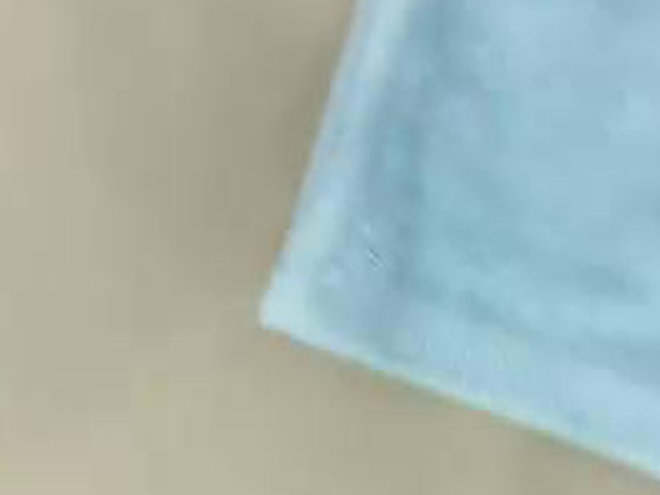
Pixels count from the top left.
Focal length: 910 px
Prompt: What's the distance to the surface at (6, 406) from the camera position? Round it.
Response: Depth: 10 in.

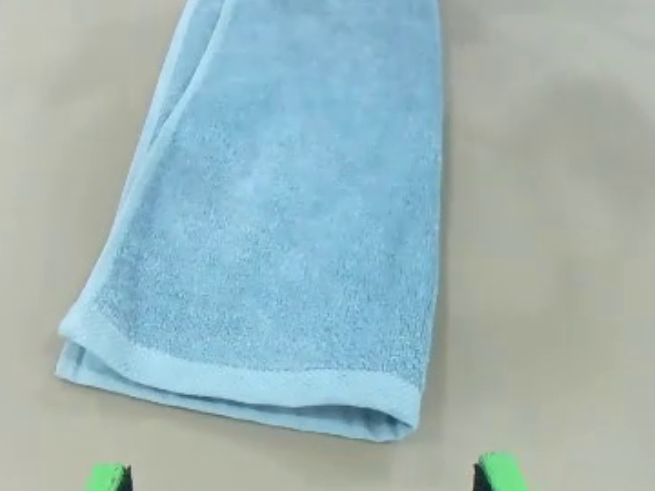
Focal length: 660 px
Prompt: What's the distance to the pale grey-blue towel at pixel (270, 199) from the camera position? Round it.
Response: Depth: 14 in.

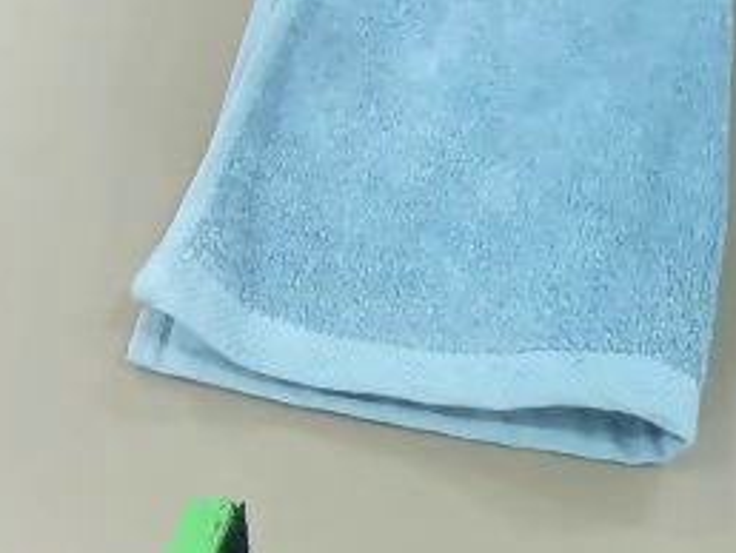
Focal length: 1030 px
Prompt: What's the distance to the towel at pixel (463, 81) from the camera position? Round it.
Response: Depth: 14 in.

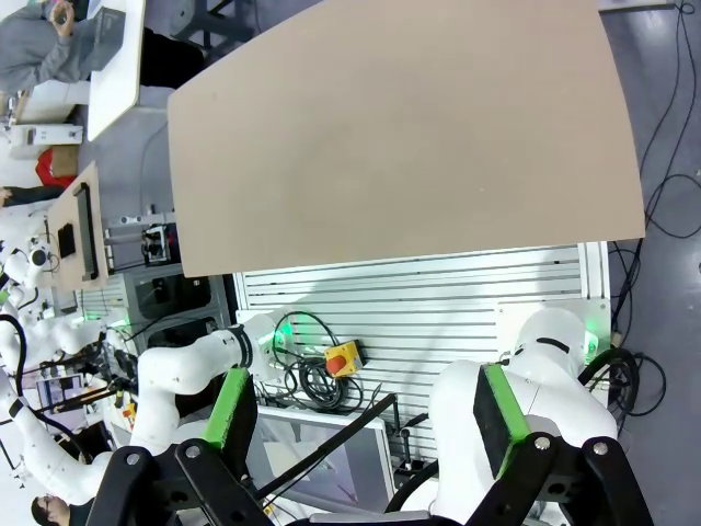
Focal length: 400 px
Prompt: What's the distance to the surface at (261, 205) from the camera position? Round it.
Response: Depth: 37 in.

